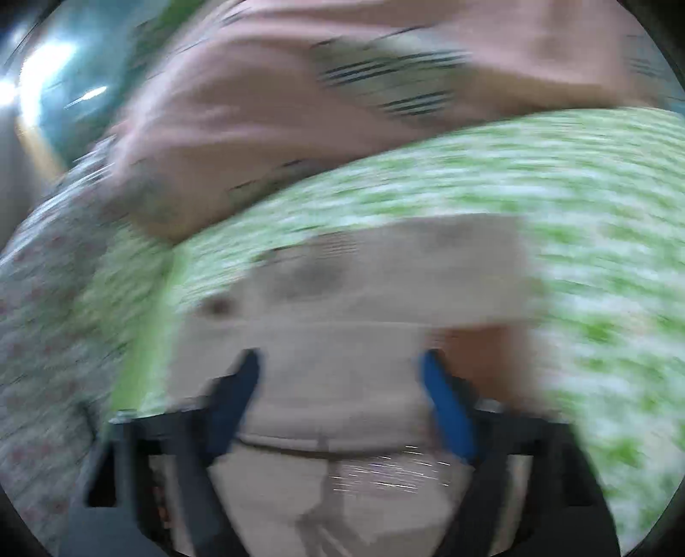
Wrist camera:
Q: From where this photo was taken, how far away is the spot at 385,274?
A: 240 millimetres
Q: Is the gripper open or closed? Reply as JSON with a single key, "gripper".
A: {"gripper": "open"}
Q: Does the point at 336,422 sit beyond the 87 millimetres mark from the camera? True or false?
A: true
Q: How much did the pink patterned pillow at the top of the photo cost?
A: The photo can't show what the pink pillow cost, so I can't tell.
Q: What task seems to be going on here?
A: The gripper seems to be handling or folding a piece of beige cloth laid on a bed.
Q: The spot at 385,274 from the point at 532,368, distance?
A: 151 millimetres
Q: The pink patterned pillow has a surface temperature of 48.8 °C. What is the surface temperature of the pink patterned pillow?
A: The pink patterned pillow's surface temperature is 48.8 °C.
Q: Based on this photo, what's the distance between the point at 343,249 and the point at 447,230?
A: 111 millimetres
